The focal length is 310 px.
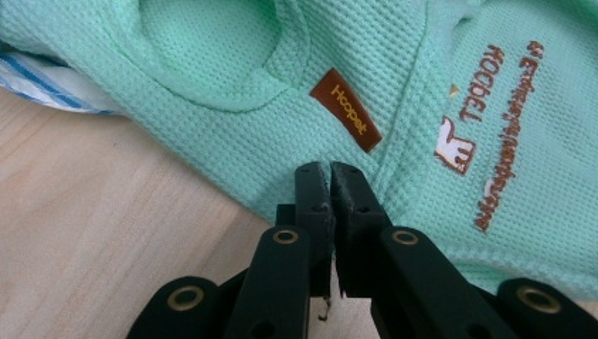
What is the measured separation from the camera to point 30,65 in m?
0.086

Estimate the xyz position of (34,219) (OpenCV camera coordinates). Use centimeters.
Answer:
(-8.8, 1.7, 10.2)

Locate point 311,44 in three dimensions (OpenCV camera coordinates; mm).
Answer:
(4, -40, 99)

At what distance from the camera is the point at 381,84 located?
98 millimetres

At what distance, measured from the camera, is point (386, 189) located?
0.097m

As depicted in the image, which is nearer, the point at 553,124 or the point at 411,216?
the point at 411,216

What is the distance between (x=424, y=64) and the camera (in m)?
0.096

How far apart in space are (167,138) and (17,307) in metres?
0.071

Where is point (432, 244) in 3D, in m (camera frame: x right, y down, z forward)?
(0.029, 0.016, 0.067)

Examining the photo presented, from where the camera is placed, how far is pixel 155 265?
0.102 metres

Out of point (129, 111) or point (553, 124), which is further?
point (553, 124)

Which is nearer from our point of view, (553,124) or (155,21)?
(155,21)

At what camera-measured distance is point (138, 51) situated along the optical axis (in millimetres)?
90

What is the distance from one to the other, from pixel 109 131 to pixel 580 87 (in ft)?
0.616

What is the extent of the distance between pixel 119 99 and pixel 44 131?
4.7 centimetres

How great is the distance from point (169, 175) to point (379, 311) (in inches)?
3.25

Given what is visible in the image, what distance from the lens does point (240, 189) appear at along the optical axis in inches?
3.74

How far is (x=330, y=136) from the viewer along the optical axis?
0.098 metres

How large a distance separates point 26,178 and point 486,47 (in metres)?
0.178

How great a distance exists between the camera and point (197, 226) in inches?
4.22

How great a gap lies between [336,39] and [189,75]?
0.047 m
